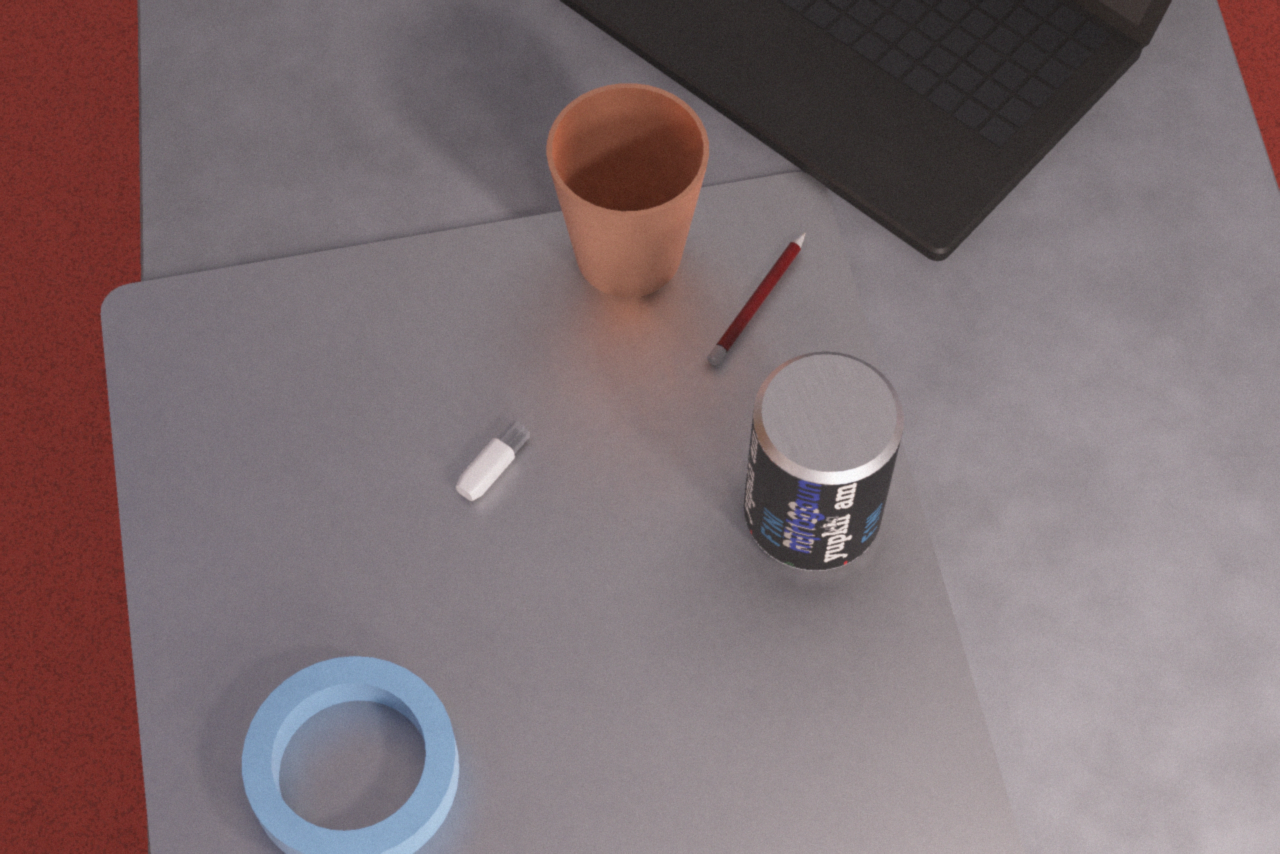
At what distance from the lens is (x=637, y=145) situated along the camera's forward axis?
1.151 m

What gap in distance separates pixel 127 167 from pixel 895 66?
116.3cm

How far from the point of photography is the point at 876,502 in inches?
40.91

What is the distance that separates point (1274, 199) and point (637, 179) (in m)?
0.373

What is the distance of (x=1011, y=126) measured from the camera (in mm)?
1216

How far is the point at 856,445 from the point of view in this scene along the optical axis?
39.41 inches

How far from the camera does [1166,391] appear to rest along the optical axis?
1.145 meters

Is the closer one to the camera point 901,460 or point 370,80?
point 901,460

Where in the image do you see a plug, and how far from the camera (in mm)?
[492, 461], 1107 mm

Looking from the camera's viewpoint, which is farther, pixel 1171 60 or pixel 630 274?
pixel 1171 60

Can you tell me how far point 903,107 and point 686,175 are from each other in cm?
16.2

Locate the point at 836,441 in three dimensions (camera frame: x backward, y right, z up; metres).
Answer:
(-1.002, 0.095, -0.007)

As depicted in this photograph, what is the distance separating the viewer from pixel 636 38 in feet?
4.090

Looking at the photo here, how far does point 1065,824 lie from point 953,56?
472 millimetres

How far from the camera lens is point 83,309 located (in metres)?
2.086

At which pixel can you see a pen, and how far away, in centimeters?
[755, 301], 116.0 centimeters

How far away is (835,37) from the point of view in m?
1.246

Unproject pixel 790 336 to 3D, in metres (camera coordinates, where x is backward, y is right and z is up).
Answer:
(-1.158, 0.084, 0.051)
